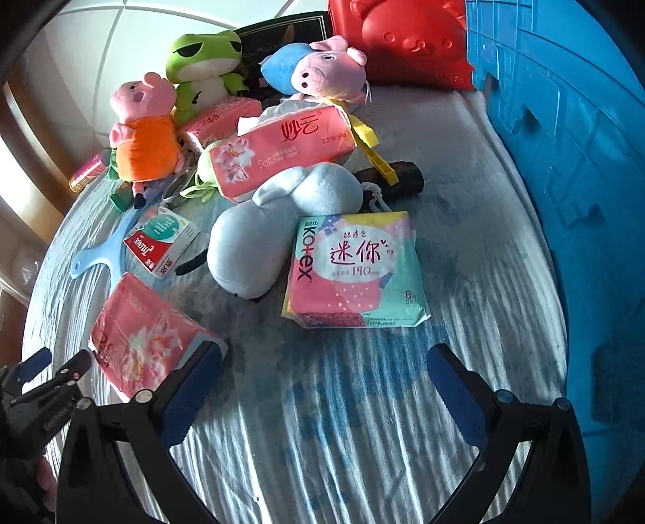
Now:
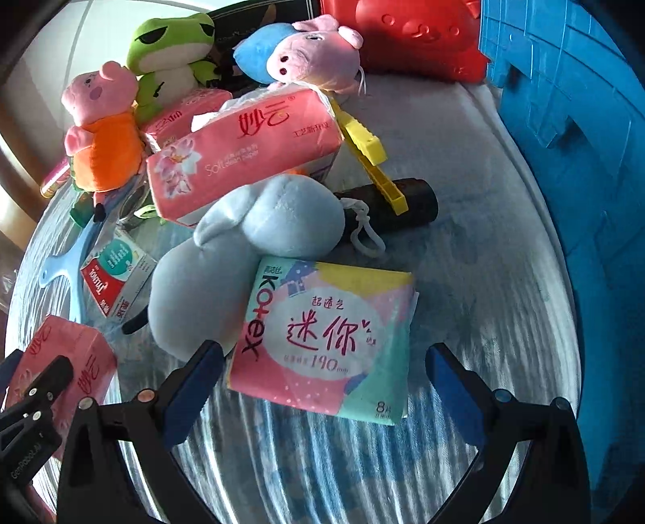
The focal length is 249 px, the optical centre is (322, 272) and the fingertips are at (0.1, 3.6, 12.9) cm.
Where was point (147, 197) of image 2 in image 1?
[190, 182]
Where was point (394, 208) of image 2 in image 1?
[388, 180]
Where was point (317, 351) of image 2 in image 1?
[354, 264]
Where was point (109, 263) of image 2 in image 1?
[155, 231]
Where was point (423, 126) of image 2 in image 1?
[419, 127]
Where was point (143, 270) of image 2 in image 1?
[188, 235]
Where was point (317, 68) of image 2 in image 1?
[331, 83]
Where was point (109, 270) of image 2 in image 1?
[155, 236]
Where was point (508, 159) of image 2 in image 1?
[492, 151]
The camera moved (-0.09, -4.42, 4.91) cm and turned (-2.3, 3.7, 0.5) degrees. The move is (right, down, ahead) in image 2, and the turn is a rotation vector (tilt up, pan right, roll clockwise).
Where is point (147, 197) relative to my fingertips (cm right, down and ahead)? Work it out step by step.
Same point in image 1: (190, 182)
Lens distortion: noticeable, but triangulation still works here
With the camera's turn undone = (190, 182) rotated by (2.3, -3.7, -0.5) degrees = (165, 168)
Parallax in y = 168 − 197 = -29 px
Pixels from centre = 168 − 272 = -104 px
Depth = (focal length × move down − pixels from centre × move ahead) ÷ parallax = (249 × (-4.42) − (-104) × 4.91) ÷ (-29) = (-1100.58 − (-510.64)) ÷ (-29) = -589.94 ÷ (-29) = 20.3 cm
Right of the camera ≈ -18.3 cm
Down from the camera ≈ -7.9 cm
From the fingertips = (right, down, depth) − fingertips = (-18.3, -7.9, 20.3) − (0.1, 3.6, 12.9) = (-18.4, -11.5, 7.4) cm
Between the fingers? no
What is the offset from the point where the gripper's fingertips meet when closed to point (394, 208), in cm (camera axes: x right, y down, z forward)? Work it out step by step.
Same point in image 1: (388, 180)
Lens distortion: too large to triangulate
Depth by eye ≈ 13.7 cm
Right of the camera ≈ 4.2 cm
Down from the camera ≈ -3.8 cm
From the fingertips = (right, down, depth) − fingertips = (4.2, -3.8, 13.7) − (0.1, 3.6, 12.9) = (4.1, -7.4, 0.8) cm
Between the fingers? no
